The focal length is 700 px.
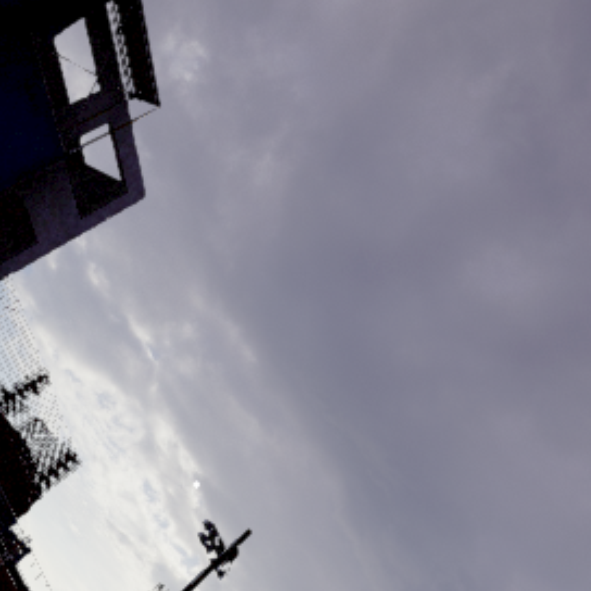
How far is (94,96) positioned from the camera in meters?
22.2

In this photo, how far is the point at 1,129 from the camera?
715 inches

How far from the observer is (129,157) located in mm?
24400

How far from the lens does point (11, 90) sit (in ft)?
58.9
